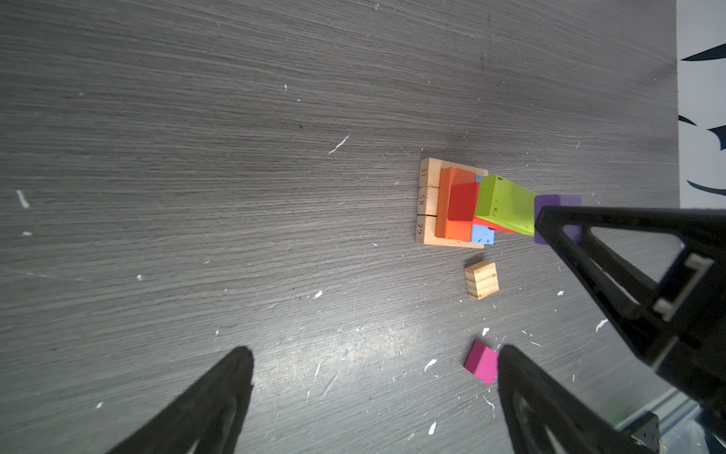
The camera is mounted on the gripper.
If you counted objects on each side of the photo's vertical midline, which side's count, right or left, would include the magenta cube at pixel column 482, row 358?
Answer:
right
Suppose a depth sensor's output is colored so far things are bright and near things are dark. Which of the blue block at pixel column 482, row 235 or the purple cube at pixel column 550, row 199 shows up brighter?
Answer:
the blue block
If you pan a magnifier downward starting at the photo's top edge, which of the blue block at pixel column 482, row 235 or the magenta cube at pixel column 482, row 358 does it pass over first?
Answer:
the blue block
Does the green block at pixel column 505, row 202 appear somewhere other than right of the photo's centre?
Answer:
no
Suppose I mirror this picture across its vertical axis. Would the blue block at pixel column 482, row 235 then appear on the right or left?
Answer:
left
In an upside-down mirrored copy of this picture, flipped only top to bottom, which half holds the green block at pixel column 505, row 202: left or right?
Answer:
right
